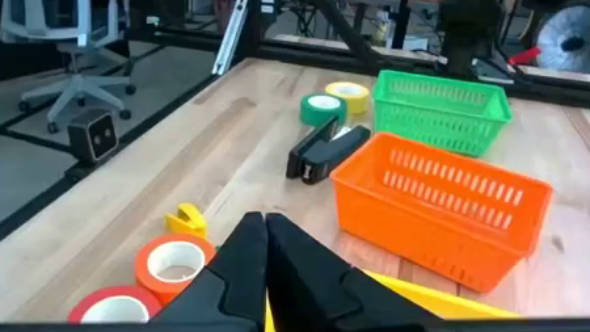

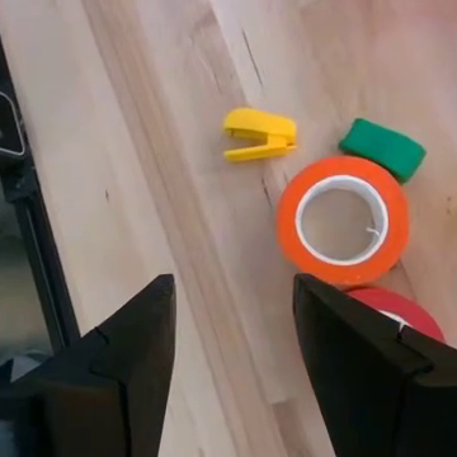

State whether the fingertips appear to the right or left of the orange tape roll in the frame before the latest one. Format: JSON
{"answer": "right"}
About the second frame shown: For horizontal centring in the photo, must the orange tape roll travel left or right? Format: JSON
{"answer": "left"}
